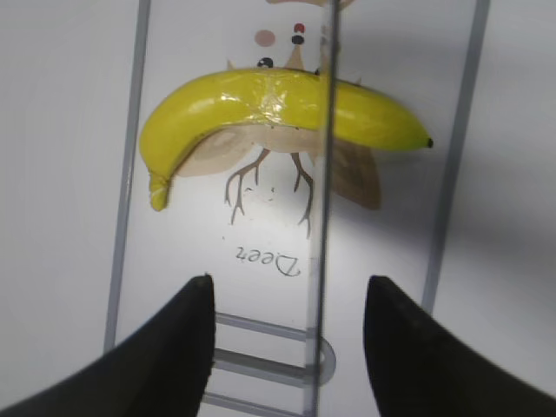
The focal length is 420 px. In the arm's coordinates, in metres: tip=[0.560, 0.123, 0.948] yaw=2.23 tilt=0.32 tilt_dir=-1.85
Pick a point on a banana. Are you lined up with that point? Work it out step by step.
Banana: at (254, 95)
Spot straight below the gripper: (333, 217)
Error right in the picture ≈ -0.047 m
Error up in the picture ≈ 0.078 m
Picture right, in the arm's axes = (cos(yaw), sin(yaw)) = (cos(2.23), sin(2.23)) = (-0.612, 0.790)
Picture up, in the arm's axes = (-sin(yaw), cos(yaw)) = (-0.790, -0.612)
Move = error right × picture right + error up × picture up = -0.047 × (-0.612, 0.790) + 0.078 × (-0.790, -0.612) = (-0.033, -0.085) m
New position = tip + move = (0.560, 0.123) + (-0.033, -0.085) = (0.527, 0.038) m
Distance to move = √((-0.033)² + (-0.085)²) = 0.091 m
Lined up (within 0.02 m)? 0.091 ≥ 0.02, so no
